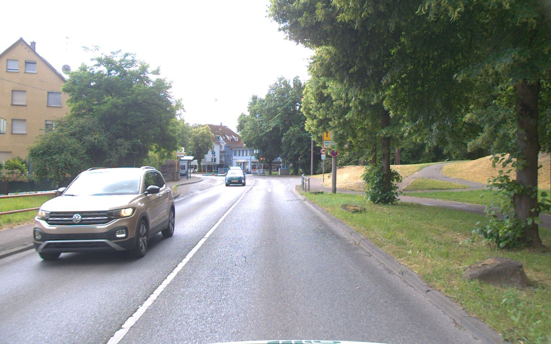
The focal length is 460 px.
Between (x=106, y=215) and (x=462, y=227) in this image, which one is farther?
(x=462, y=227)

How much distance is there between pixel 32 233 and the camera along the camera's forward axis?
10.7 meters

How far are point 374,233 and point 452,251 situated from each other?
2972 millimetres

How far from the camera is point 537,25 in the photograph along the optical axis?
231 inches

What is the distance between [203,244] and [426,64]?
7.24m

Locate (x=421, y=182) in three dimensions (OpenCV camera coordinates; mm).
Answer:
(10763, 968, 35329)

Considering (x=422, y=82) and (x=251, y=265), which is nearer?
(x=251, y=265)

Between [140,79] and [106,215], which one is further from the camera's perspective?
[140,79]

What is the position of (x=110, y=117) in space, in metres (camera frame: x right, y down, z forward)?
(-9.35, -2.70, 25.52)

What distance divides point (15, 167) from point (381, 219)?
31.4 metres

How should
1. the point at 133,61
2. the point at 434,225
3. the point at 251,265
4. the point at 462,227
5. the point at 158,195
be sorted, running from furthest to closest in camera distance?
1. the point at 133,61
2. the point at 434,225
3. the point at 462,227
4. the point at 158,195
5. the point at 251,265

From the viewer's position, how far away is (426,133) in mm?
12070

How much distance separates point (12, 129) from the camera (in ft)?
139

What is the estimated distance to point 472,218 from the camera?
526 inches

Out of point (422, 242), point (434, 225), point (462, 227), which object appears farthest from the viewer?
point (434, 225)

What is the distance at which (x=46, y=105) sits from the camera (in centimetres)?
4309

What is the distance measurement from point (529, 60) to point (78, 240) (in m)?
7.63

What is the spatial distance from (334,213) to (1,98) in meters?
39.5

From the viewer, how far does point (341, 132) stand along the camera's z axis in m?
19.0

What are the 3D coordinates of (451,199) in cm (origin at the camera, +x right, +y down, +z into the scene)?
(869, 147, 2345)

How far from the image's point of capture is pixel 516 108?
832 centimetres

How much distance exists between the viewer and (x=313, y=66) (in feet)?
36.6

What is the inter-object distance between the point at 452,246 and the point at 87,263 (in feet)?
21.5
